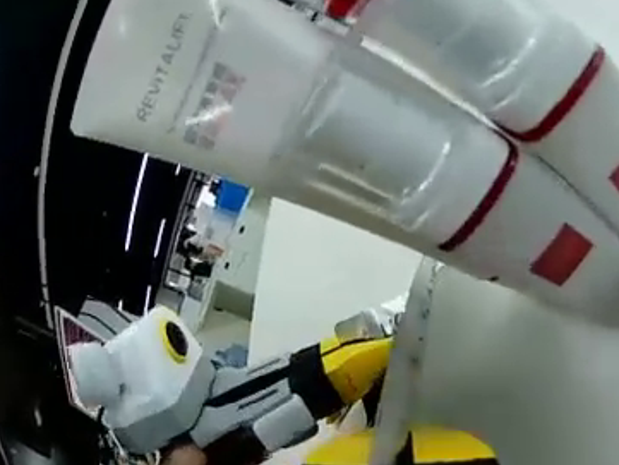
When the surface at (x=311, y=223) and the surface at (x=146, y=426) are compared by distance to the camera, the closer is the surface at (x=146, y=426).
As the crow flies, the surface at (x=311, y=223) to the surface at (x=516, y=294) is 0.42 meters.
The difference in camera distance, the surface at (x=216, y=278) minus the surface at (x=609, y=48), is 3.04 meters.
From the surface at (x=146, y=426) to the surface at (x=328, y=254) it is 0.28 meters.
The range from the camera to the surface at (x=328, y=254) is 0.41 meters.
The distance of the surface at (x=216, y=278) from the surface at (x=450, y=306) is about 3.14 meters.
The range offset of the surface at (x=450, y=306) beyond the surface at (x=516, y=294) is 0.04 meters.
